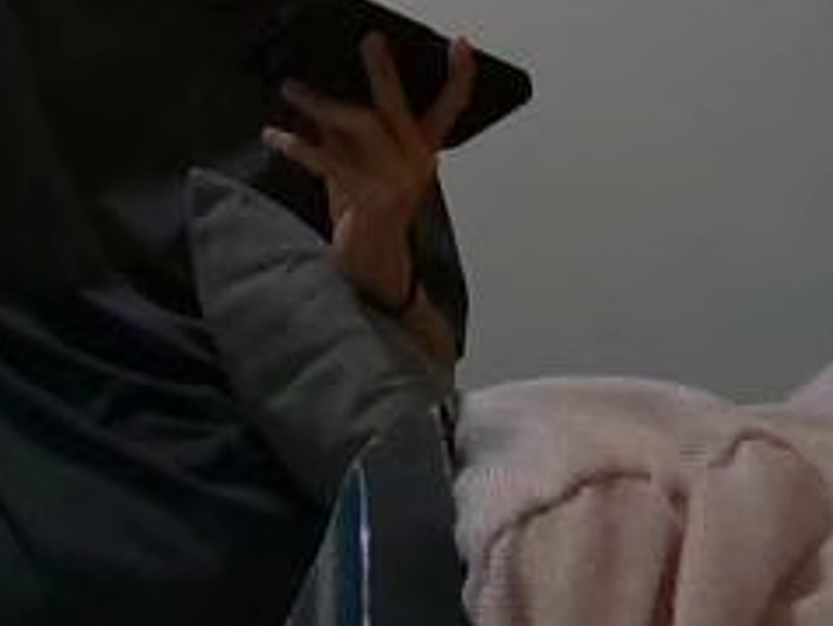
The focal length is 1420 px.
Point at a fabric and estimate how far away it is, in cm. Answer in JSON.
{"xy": [323, 368], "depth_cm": 86.5}
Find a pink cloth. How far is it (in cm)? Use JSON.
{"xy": [729, 603], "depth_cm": 7.8}
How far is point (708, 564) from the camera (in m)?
0.081
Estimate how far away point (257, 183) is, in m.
0.939
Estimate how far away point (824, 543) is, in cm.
8.5
